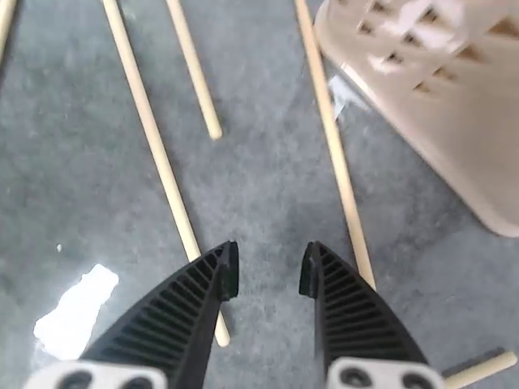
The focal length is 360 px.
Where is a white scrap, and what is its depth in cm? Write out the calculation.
Pixel: (77, 313)
Endpoints: (45, 351), (118, 276)
Size in pixels = sqrt((118 - 45)^2 + (351 - 276)^2) = 105 px
True size: about 4.7 cm
Depth = focal length * true size / size in pixels = 360 * 4.7 / 105 = 16.1 cm
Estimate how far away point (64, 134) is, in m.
0.173
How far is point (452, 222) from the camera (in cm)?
17.6
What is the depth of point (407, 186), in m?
0.176
